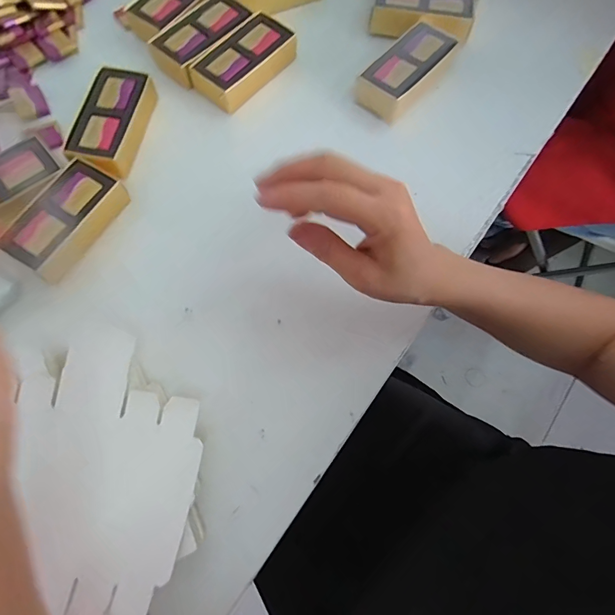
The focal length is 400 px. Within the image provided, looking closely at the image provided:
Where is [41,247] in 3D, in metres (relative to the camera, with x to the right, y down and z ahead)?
(-0.241, -0.055, 0.360)

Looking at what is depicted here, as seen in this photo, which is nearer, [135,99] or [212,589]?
[212,589]

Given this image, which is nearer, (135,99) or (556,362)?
(556,362)

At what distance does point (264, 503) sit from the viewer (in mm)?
323

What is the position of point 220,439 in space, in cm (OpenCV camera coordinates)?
(-7.3, 11.0, 33.2)

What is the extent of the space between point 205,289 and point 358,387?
168 mm

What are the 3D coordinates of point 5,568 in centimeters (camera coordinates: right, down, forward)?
(-15.4, 13.3, 20.3)

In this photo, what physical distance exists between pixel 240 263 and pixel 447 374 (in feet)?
2.76

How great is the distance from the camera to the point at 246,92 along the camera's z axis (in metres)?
0.44

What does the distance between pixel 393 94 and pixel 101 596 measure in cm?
51.1

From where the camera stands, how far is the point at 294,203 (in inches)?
8.87

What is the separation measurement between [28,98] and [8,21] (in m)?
0.10

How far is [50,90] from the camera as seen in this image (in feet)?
1.47

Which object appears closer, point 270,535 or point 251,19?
point 270,535

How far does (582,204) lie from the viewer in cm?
66.7

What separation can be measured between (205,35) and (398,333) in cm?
38.5

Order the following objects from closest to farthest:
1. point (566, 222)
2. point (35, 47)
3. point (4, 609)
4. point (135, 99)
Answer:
point (4, 609) → point (135, 99) → point (35, 47) → point (566, 222)

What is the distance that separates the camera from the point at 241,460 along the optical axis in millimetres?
330

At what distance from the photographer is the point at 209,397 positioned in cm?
33.9

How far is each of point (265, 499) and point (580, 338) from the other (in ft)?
0.95

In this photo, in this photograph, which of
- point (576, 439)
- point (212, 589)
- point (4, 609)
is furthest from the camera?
point (576, 439)

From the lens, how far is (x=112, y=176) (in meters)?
0.39

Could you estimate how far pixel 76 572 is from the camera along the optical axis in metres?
0.29
